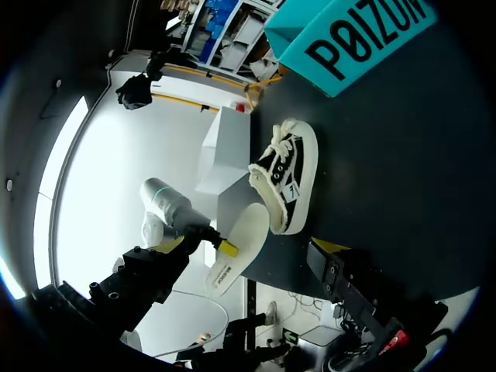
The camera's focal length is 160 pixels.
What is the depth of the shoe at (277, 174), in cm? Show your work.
Physical size ≈ 13.5 cm
Edge pixels: (249, 169), (313, 182)
Size in pixels = sqrt((313 - 249)^2 + (182 - 169)^2) = 65 px
Distance from the camera = focal length * physical size / size in pixels = 160 * 13.5 / 65 = 33.2 cm
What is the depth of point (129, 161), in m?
1.450
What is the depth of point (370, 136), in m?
0.210
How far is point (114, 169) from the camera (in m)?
1.344
